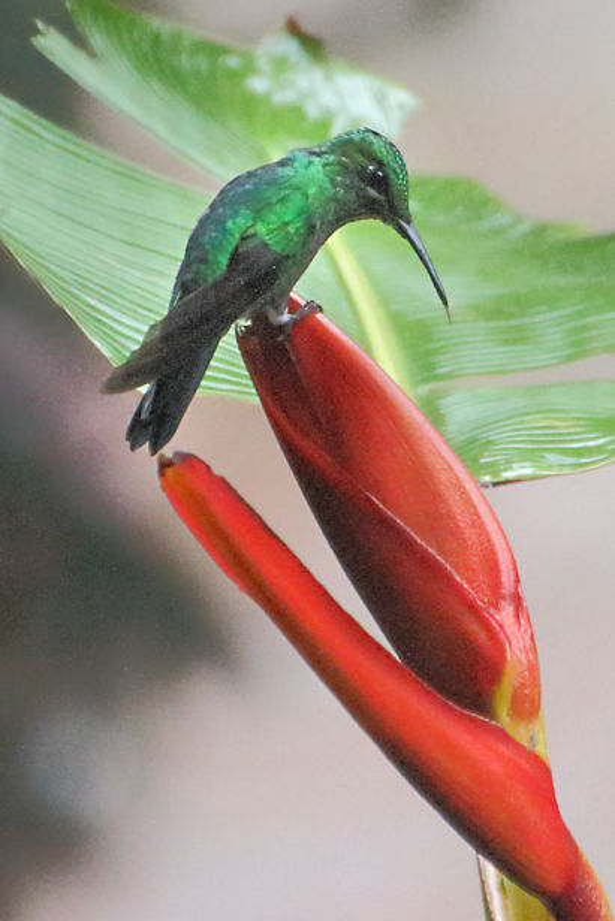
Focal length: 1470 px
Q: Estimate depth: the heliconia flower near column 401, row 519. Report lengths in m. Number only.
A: 0.253
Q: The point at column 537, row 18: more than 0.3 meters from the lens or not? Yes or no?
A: Yes.
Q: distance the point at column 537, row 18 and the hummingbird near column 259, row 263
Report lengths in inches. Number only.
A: 4.8
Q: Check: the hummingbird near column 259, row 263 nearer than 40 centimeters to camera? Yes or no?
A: Yes.
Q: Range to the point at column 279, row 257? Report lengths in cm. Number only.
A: 28.5
